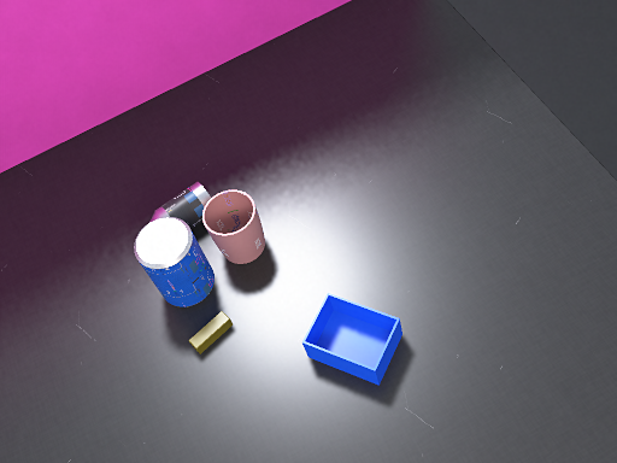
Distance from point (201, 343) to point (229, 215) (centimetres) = 18
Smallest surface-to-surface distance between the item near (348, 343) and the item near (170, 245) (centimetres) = 16
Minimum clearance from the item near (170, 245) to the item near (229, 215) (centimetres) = 2
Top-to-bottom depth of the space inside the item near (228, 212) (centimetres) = 7
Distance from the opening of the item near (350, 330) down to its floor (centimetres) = 4
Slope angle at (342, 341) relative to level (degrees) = 0
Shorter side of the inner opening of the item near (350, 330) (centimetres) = 7
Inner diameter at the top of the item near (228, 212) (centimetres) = 6
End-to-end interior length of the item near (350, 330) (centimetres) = 9
